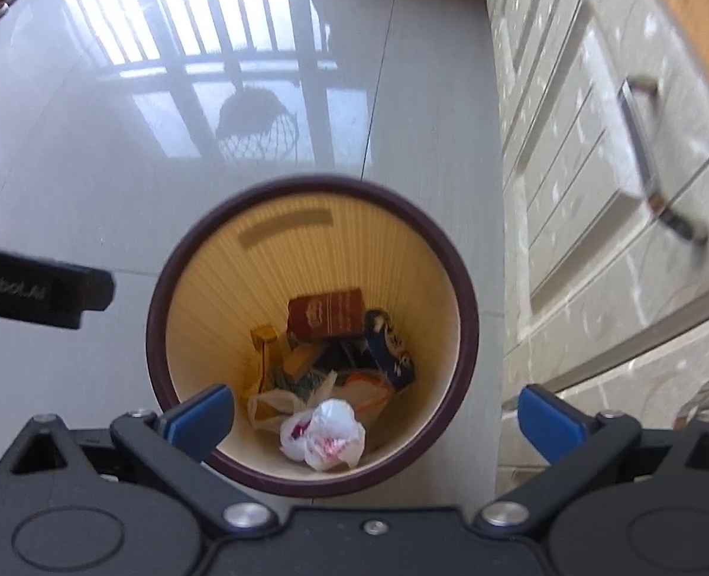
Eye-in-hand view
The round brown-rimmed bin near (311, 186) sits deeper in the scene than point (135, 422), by 10.7 inches.
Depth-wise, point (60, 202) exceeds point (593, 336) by 17.1 inches.
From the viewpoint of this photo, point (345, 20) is 32.8 inches away.
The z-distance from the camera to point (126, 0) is 38.1 inches.
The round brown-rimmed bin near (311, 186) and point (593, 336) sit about 9.6 inches from each other.
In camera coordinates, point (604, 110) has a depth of 9.9 inches.
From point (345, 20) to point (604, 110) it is 30.2 inches.
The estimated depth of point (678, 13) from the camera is 4.6 inches.
